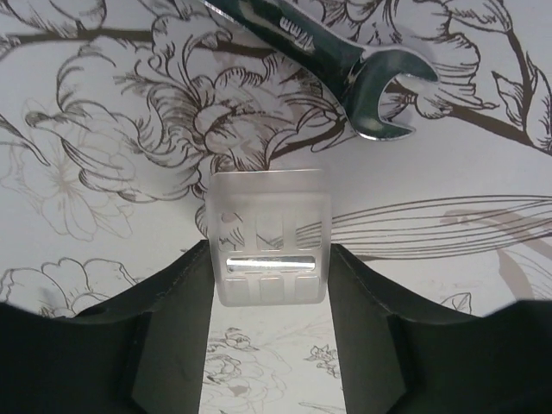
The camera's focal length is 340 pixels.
What's farther from the viewpoint: the surface at (418, 218) or the surface at (419, 54)?
the surface at (418, 218)
In this image, is the surface at (116, 109) over 5 centimetres away from the camera?
yes
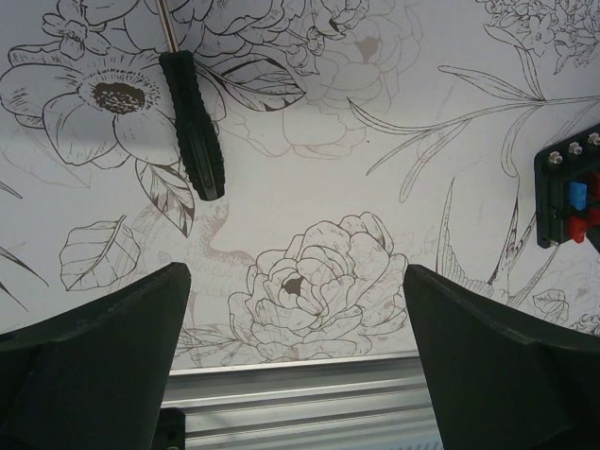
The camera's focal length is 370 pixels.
What's farther from the viewpoint: the surface at (250, 414) or the surface at (38, 45)?
the surface at (250, 414)
In this image, is the surface at (276, 311) over 50 centimetres away from the camera?
no
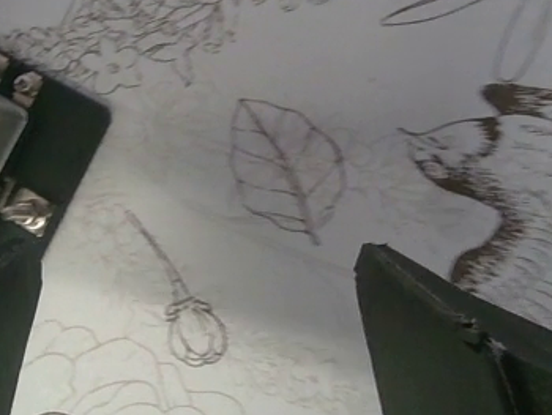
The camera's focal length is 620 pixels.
What's farther from the viewpoint: the surface at (73, 253) or the surface at (0, 377)?
the surface at (73, 253)
In this image, is the surface at (169, 97) over 40 centimetres away from the camera?
no
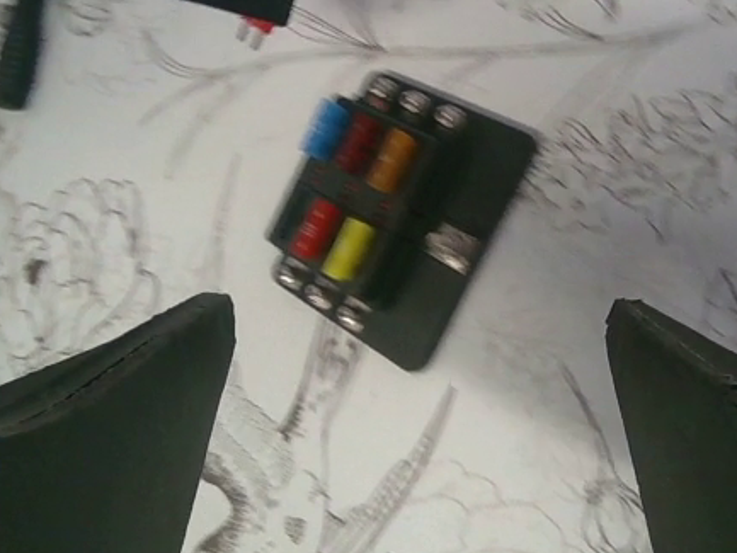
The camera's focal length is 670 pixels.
What's farther from the viewpoint: the surface at (273, 470) or the surface at (137, 249)?
the surface at (137, 249)
In this image, is the surface at (165, 113) over 20 centimetres away from the camera?
yes
